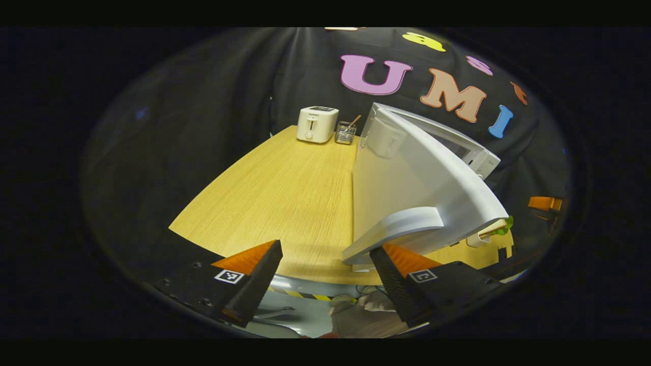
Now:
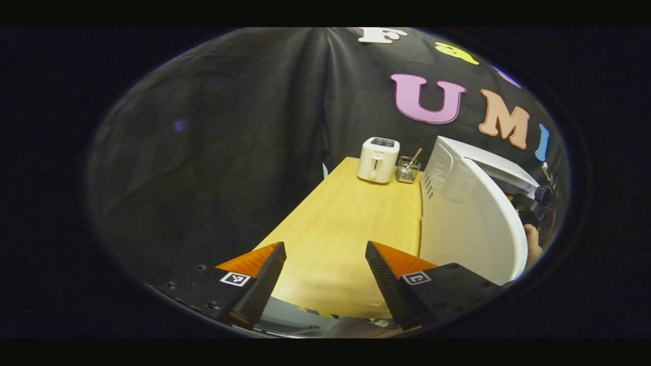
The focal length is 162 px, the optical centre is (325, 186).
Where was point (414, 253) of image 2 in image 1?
[343, 200]
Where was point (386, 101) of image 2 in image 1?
[334, 77]
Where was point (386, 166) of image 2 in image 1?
[322, 127]
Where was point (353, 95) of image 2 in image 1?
[301, 70]
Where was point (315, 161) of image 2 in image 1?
[262, 129]
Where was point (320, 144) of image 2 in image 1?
[267, 114]
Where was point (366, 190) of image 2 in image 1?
[303, 149]
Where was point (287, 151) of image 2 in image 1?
[234, 119]
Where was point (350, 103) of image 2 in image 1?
[298, 77]
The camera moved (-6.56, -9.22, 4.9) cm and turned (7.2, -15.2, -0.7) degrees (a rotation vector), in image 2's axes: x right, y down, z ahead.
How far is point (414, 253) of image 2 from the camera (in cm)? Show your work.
Match in image 1: (343, 200)
Lens distortion: too large to triangulate
Depth: about 31.0 cm
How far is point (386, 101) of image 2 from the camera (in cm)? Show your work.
Match in image 1: (334, 77)
Lens distortion: too large to triangulate
Depth: about 58.4 cm
